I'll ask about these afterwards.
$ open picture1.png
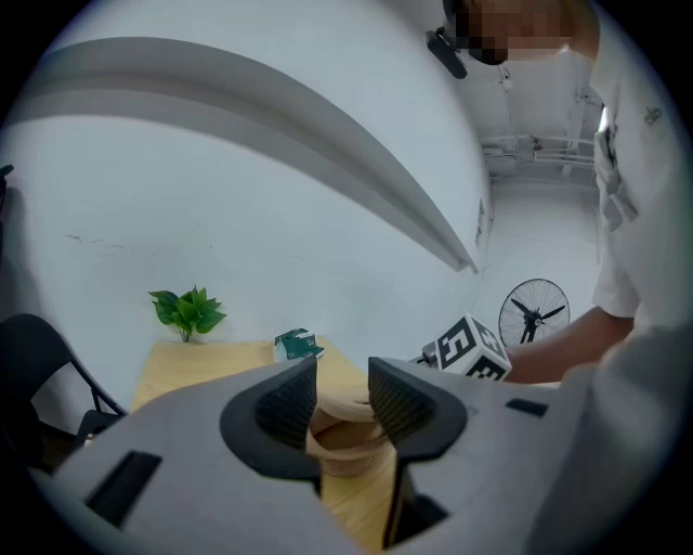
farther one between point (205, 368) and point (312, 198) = point (312, 198)
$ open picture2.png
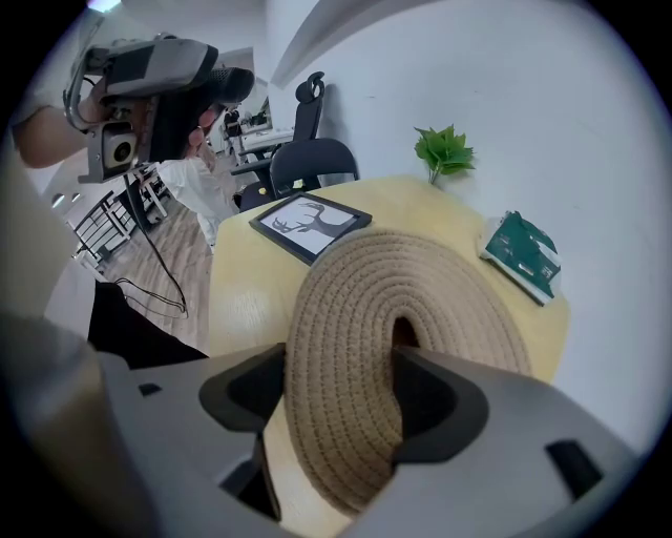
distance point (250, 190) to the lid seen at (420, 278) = 54.0in
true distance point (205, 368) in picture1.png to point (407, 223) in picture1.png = 43.2in
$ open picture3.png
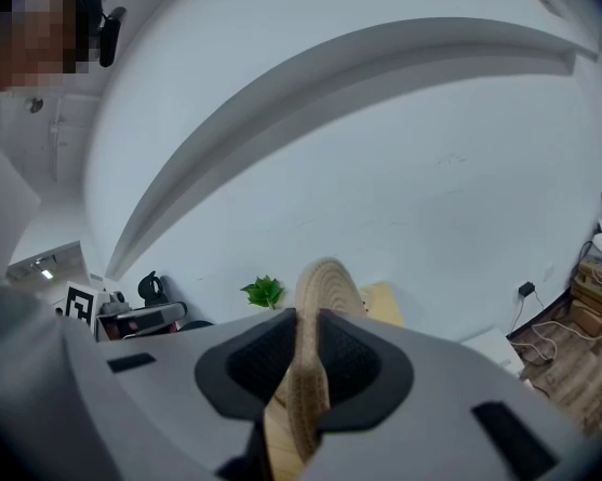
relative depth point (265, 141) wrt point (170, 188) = -6.5in
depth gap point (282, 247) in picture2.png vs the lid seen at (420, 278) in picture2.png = 6.2in
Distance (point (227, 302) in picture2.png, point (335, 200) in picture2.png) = 12.3in
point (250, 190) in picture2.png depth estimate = 42.5in
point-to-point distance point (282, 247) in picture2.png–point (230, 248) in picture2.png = 4.8in
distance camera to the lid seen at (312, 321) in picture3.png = 4.5in
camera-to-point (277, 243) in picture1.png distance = 19.5in
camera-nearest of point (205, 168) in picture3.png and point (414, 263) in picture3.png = point (414, 263) in picture3.png
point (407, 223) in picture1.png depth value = 36.1in
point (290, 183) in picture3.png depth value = 21.9in
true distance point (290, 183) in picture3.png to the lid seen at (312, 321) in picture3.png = 20.3in
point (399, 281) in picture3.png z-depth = 21.5in
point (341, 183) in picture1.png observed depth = 23.1in
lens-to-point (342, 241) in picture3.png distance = 22.2in
